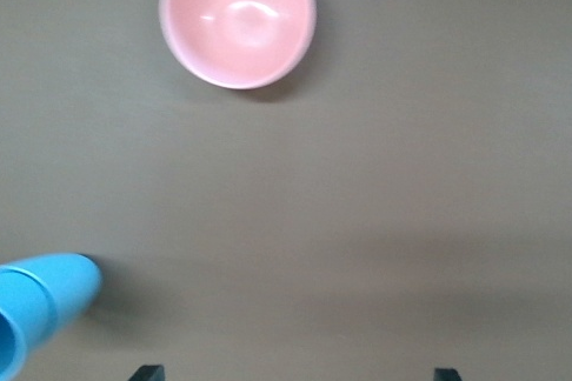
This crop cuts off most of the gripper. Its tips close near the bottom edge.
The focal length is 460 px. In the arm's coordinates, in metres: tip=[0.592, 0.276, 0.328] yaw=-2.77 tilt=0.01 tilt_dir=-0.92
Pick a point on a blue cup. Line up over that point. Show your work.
Blue cup: at (18, 302)
Spot straight below the gripper: (321, 237)
Gap right in the image ≈ -0.236 m
Gap up in the image ≈ -0.028 m
Image right, in the arm's axes = (cos(yaw), sin(yaw)) = (cos(-2.77), sin(-2.77)) = (-0.932, -0.363)
Image up, in the arm's axes = (-sin(yaw), cos(yaw)) = (0.363, -0.932)
Move = gap right × image right + gap up × image up = -0.236 × (-0.932, -0.363) + (-0.028) × (0.363, -0.932) = (0.210, 0.112) m
Target = tip + move = (0.592, 0.276) + (0.210, 0.112) = (0.802, 0.388) m
Length of the move = √(0.210² + 0.112²) = 0.238 m
Lined up already (within 0.02 m)? 0.238 ≥ 0.02, so no
